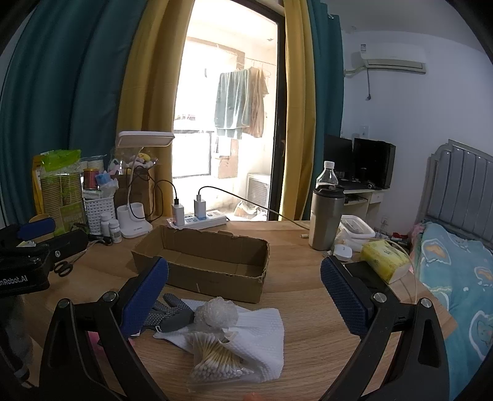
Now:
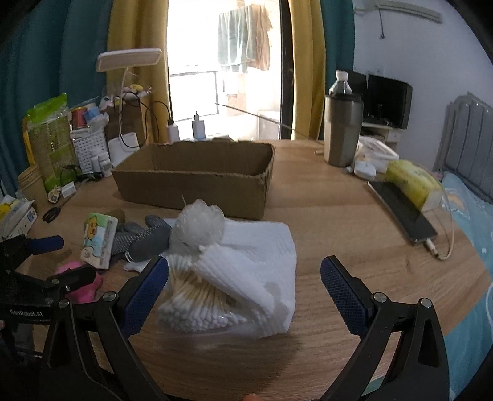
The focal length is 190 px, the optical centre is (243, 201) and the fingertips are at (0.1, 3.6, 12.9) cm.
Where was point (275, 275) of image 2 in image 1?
[270, 344]
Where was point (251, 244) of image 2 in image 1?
[254, 325]
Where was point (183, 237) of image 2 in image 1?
[209, 322]
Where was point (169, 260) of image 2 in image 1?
[197, 336]
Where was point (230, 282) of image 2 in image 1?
[246, 351]
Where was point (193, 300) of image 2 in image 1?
[219, 361]
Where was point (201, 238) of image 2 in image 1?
[221, 323]
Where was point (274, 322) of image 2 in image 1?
[271, 372]
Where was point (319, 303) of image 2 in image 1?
[299, 360]
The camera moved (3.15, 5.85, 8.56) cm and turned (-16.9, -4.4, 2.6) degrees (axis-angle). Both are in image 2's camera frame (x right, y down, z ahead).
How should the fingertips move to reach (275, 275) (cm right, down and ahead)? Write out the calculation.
Match in image 1: (270, 344)
Lens distortion: too large to triangulate
Depth ~ 15.6 cm
Right of the camera ~ 2.8 cm
Down from the camera ~ 6.5 cm
Offset = (right, down, depth) - fingertips = (2.8, 6.5, 15.6) - (0.1, 3.6, 12.9) = (2.7, 2.9, 2.7) cm
Between the fingers? no
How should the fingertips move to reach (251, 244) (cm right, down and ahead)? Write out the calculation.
Match in image 1: (254, 325)
Lens distortion: too large to triangulate
Depth ~ 17.5 cm
Right of the camera = (x - centre x) * depth / focal length = (251 - 243) * 17.5 / 190 = 0.7 cm
Down from the camera = (y - centre y) * depth / focal length = (244 - 201) * 17.5 / 190 = 4.0 cm
Offset = (right, down, depth) - fingertips = (0.7, 4.0, 17.5) - (0.1, 3.6, 12.9) = (0.6, 0.4, 4.6) cm
Between the fingers? no
